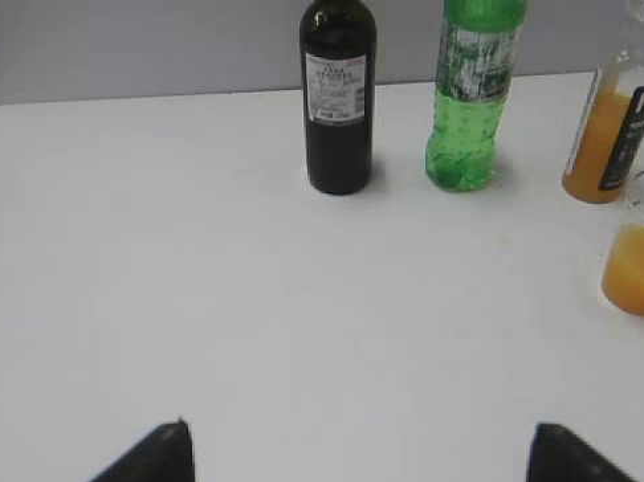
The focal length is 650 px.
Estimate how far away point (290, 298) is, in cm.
49.8
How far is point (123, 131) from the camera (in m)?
0.648
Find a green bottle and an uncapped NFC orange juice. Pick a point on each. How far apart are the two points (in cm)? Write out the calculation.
Green bottle: pixel (472, 93), depth: about 51.1 cm
Uncapped NFC orange juice: pixel (618, 111), depth: about 51.4 cm
Gap across the image: about 11.5 cm
Depth gap = 51.4 - 51.1 = 0.3 cm
Straight-line distance = sqrt(gap across the image^2 + depth gap^2) = sqrt(11.5^2 + 0.3^2) = 11.5 cm
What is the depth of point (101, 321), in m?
0.482
